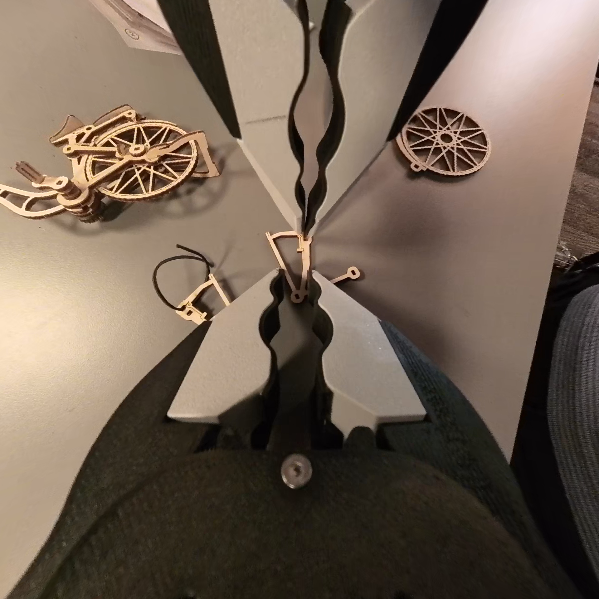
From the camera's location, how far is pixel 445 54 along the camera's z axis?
0.08 meters

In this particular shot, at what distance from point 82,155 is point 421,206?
220mm

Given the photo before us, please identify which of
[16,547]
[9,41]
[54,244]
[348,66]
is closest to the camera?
[348,66]

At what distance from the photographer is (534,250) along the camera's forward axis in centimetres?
16.6

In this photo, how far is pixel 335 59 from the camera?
0.251 feet

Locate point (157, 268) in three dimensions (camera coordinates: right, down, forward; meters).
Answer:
(-0.085, -0.018, 0.151)

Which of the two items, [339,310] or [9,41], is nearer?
[339,310]

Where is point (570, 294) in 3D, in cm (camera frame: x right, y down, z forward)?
(27.6, -0.5, 25.6)

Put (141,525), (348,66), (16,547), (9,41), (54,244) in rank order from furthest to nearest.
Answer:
(9,41) > (54,244) > (16,547) > (348,66) > (141,525)

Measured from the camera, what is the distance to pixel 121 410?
0.07 metres

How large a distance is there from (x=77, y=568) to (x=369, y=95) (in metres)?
0.13

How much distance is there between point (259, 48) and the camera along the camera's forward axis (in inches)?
2.89

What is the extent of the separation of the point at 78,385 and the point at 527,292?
0.867 feet

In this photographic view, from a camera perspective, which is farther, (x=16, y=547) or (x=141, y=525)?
(x=16, y=547)

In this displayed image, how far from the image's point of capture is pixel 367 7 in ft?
0.22

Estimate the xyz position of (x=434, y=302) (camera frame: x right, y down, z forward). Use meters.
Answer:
(0.082, 0.002, 0.153)

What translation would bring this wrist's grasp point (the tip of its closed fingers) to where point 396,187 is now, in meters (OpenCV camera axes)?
(0.068, -0.063, 0.024)

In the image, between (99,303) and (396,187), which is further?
(396,187)

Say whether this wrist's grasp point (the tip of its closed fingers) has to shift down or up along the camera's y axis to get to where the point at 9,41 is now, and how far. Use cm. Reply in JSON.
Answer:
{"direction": "up", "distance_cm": 18.9}

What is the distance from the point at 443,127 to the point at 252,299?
0.654 ft

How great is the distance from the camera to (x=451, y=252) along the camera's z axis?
0.536 ft

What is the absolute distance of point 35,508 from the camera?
116 millimetres

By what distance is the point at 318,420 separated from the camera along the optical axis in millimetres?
132

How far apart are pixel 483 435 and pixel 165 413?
0.08 metres

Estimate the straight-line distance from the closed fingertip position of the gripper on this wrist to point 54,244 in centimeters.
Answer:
15.1

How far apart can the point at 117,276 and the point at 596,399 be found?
31.6cm

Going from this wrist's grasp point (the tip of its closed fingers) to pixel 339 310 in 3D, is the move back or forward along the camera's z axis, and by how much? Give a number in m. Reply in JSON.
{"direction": "back", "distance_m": 0.050}
